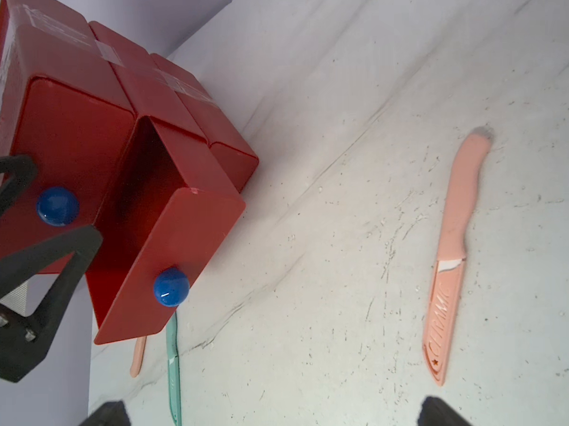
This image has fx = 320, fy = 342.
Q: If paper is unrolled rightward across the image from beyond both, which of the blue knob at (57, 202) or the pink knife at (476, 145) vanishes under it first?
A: the blue knob
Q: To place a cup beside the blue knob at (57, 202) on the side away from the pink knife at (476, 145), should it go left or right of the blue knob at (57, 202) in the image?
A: left
